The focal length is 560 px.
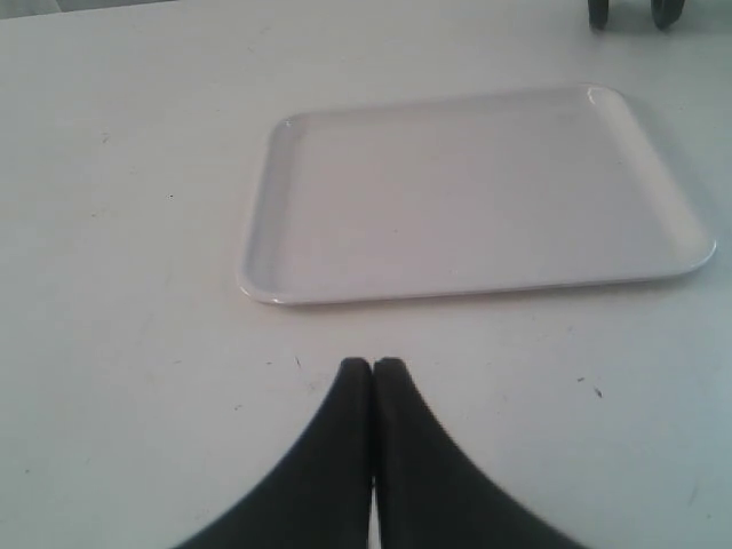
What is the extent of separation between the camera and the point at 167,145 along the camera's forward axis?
43.9 centimetres

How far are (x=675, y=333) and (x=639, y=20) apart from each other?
0.366m

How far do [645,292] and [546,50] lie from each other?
0.283 m

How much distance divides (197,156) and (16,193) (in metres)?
0.130

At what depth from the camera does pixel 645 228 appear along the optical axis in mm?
318

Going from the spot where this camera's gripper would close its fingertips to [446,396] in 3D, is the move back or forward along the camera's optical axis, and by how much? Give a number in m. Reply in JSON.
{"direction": "forward", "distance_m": 0.133}

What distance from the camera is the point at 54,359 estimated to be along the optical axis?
292 millimetres

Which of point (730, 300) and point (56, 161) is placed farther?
point (56, 161)

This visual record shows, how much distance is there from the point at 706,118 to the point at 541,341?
0.770 feet

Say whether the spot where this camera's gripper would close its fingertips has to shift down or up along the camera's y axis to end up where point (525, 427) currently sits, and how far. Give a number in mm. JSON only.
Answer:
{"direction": "down", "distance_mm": 43}

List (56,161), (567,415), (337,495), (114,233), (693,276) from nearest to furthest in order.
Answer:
(337,495)
(567,415)
(693,276)
(114,233)
(56,161)

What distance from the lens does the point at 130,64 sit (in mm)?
561

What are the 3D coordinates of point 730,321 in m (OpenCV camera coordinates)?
(0.172, 0.034, 0.267)

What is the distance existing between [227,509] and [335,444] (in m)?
0.169

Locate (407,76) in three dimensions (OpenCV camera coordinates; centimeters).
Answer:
(3.7, -14.9, 48.5)

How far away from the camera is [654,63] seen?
454 millimetres

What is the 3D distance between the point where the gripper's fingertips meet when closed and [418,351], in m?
0.155

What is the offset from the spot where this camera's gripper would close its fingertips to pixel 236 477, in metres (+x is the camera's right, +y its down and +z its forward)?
(-0.055, 0.063, 0.115)

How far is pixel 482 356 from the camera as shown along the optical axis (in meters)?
0.267

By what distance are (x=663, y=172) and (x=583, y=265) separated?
0.094m

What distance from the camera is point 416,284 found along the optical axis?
0.300m

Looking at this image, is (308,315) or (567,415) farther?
(308,315)

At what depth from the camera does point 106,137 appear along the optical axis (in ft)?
1.497

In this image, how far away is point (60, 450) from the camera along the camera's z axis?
0.829 ft

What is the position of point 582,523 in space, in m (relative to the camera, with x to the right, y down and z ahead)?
(0.080, 0.101, 0.209)

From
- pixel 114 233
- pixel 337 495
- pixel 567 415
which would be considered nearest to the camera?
pixel 337 495

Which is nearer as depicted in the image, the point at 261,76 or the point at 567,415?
the point at 567,415
